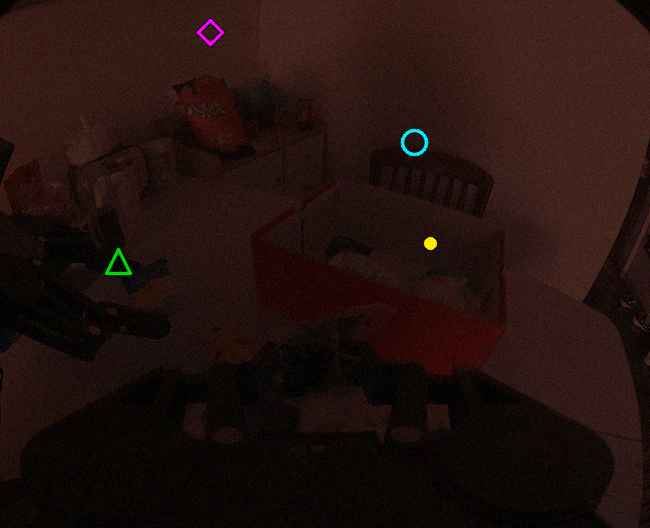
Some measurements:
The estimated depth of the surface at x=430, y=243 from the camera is 0.439 metres.
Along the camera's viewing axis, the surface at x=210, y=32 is 0.783 metres out.
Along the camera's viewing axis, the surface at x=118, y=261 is 0.211 metres out.
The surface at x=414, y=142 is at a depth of 1.010 metres.
